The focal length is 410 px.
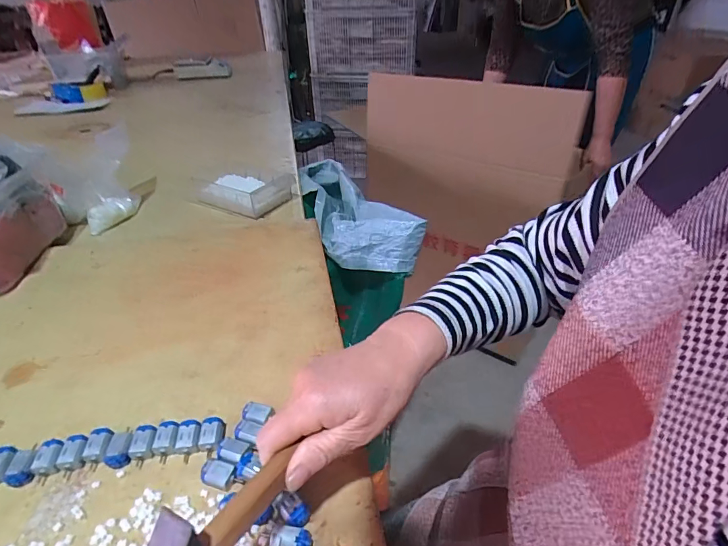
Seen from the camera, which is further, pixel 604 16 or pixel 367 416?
pixel 604 16

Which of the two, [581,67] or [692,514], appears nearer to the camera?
[692,514]

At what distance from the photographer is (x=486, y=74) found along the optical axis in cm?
164.4

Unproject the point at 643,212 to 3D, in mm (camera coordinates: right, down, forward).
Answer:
(168, -36, 248)

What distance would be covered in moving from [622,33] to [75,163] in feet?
4.865

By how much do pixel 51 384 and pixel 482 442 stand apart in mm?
1119

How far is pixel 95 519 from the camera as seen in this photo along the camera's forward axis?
1.076 feet

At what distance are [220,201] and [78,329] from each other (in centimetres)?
34.4

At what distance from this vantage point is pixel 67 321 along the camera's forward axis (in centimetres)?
51.5

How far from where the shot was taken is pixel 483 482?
41.0 centimetres

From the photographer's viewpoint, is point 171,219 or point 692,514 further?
point 171,219

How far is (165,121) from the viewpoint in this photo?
1.209 metres

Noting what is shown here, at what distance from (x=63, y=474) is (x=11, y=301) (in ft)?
1.016

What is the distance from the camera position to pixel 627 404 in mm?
241

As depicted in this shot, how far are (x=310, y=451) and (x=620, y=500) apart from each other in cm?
18.3

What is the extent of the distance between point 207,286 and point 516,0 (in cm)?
163.7

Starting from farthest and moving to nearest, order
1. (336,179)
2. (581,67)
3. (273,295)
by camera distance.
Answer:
1. (581,67)
2. (336,179)
3. (273,295)

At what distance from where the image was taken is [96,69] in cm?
155.8

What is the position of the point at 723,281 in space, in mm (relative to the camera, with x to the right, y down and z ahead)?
(165, 4, 190)

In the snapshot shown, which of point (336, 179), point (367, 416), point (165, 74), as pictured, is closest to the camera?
point (367, 416)

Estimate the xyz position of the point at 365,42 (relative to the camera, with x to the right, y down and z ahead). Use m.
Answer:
(0.010, -1.375, 2.472)

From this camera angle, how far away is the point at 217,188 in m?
0.760

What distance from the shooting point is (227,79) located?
6.203 feet
